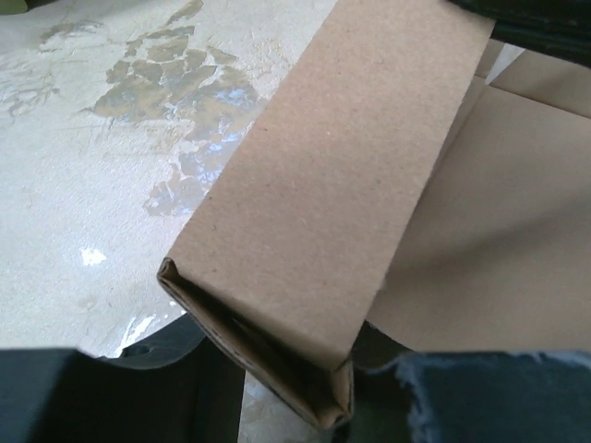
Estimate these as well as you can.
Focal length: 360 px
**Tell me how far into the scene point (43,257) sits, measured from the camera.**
About 192mm.

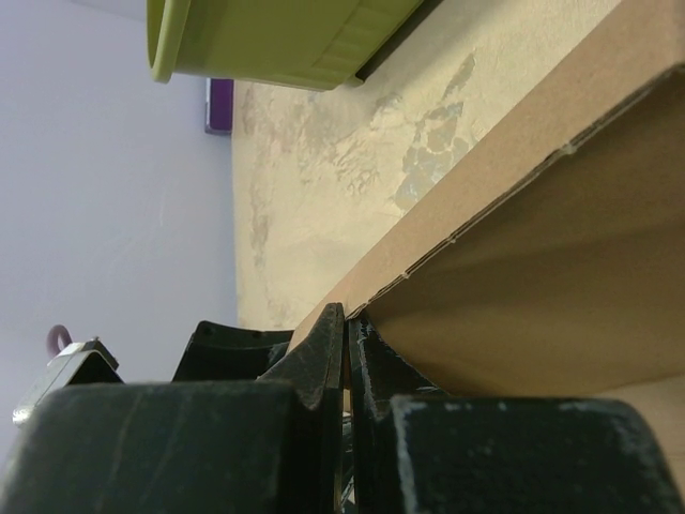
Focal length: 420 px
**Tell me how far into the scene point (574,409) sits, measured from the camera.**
About 33mm.

